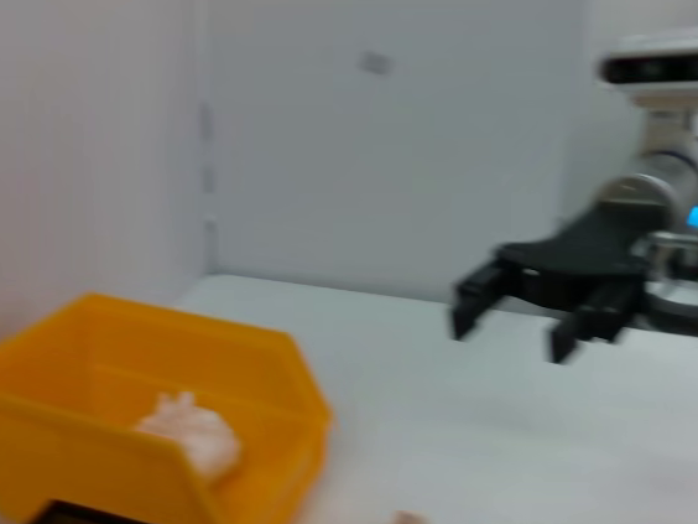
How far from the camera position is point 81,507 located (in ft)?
1.276

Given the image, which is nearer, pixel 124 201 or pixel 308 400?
pixel 308 400

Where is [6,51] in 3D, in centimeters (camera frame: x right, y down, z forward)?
(-25.0, -15.4, 54.8)

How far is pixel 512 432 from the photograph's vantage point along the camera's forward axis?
63.2 cm

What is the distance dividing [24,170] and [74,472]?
0.815ft

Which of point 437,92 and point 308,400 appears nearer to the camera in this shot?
point 308,400

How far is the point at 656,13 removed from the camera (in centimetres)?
235.7

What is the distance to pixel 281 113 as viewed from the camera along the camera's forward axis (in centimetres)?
84.3

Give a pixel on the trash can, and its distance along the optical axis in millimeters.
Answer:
(123, 377), 595 millimeters

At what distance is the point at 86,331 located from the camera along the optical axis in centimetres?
59.0

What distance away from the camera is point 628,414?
2.159 feet

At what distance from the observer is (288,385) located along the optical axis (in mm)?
540

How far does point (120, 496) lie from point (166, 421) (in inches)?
3.40

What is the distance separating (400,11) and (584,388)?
0.410 metres

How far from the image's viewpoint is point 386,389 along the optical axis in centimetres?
69.1

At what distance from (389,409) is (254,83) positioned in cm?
39.9

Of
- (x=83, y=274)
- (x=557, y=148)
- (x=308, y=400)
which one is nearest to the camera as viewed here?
(x=308, y=400)

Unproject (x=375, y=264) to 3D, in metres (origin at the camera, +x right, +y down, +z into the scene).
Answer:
(0.031, 0.003, 0.879)
